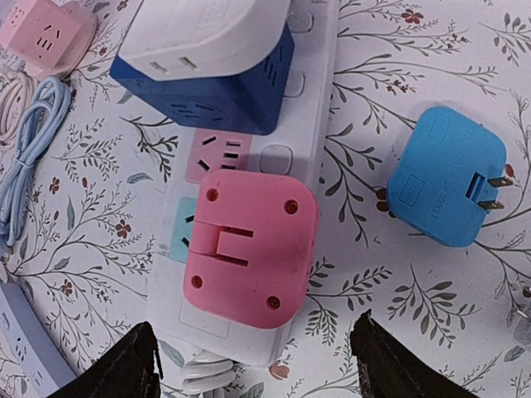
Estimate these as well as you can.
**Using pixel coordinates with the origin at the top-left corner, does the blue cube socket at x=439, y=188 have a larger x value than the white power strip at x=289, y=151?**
yes

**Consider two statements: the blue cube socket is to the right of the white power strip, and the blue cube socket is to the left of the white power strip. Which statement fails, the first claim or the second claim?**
the second claim

